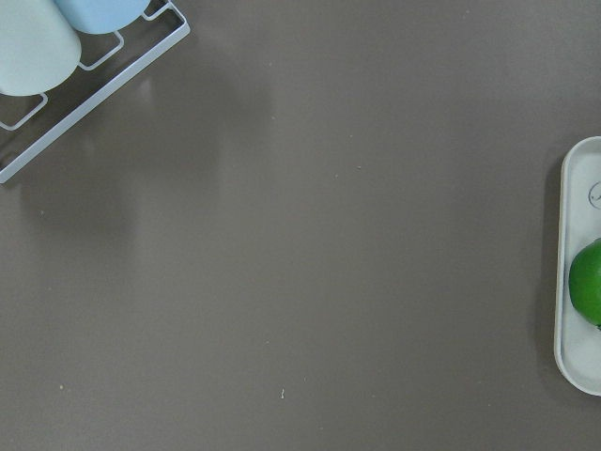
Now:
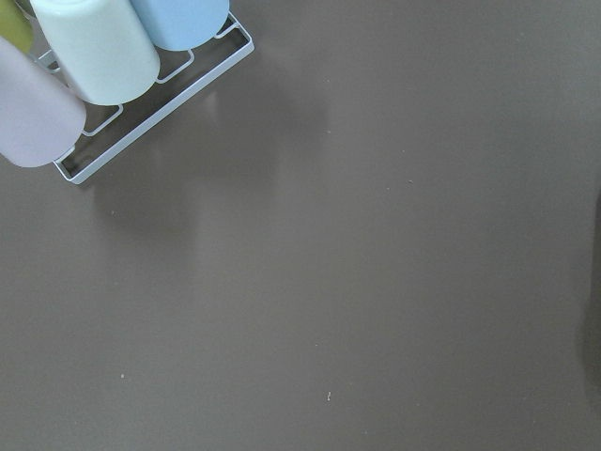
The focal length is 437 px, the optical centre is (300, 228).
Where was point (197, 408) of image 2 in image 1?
[145, 415]
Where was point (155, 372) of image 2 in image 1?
[97, 381]
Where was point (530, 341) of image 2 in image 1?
[482, 325]
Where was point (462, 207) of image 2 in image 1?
[412, 192]
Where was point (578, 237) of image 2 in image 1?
[527, 218]
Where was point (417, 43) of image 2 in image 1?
[361, 23]
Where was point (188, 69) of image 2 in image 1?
[119, 54]
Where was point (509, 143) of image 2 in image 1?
[457, 124]
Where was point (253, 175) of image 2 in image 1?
[194, 166]
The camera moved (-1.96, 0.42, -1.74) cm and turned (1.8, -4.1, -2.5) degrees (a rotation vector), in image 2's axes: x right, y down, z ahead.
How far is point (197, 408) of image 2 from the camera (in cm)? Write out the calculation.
Match in image 1: (145, 415)
Lens distortion: small
With the camera's turn undone = (145, 415) rotated by (-1.8, 4.1, 2.5) degrees = (169, 421)
Parallax in x = 169 - 197 = -28 px
Pixels from centre = 169 - 300 = -131 px
Depth = (focal length × move right - pixels from centre × move ahead) / parallax = (437 × (-1.96) - (-131) × (-1.74)) / (-28) = (-856.52 - 227.94) / (-28) = -1084.46 / (-28) = 38.7 cm
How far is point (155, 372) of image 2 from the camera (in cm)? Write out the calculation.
Match in image 1: (97, 381)
Lens distortion: small
With the camera's turn undone = (97, 381) rotated by (-1.8, 4.1, 2.5) degrees = (125, 383)
Parallax in x = 125 - 155 = -30 px
Pixels from centre = 125 - 300 = -175 px
Depth = (focal length × move right - pixels from centre × move ahead) / parallax = (437 × (-1.96) - (-175) × (-1.74)) / (-30) = (-856.52 - 304.5) / (-30) = -1161.02 / (-30) = 38.7 cm
